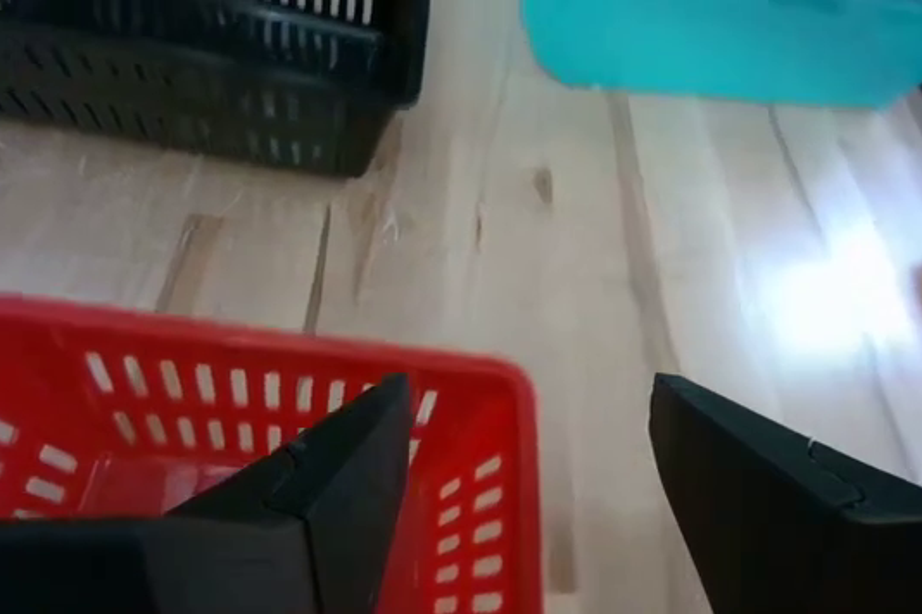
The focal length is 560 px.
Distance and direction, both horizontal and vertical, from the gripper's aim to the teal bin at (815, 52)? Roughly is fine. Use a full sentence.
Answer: Depth aside, aligning with the teal bin needs a move of 157 millimetres to the right and 78 millimetres up.
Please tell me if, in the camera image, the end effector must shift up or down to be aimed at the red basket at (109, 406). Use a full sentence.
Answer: Per the wrist feed, pointing the jaws at the red basket at (109, 406) needs a move down.
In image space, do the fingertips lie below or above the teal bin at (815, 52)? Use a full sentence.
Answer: In the shot, the fingertips are below the teal bin at (815, 52).
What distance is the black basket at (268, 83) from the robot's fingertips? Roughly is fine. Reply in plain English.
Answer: Distance from the fingertips to the black basket at (268, 83): 121 millimetres.
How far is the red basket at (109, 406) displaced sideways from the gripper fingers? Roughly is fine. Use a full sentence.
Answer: To line the gripper up with the red basket at (109, 406), it needs to move 97 millimetres to the left.
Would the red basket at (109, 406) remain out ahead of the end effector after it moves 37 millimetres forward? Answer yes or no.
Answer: no
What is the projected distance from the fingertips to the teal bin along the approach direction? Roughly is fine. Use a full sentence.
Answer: To be level with the teal bin, the gripper must still advance 217 millimetres.
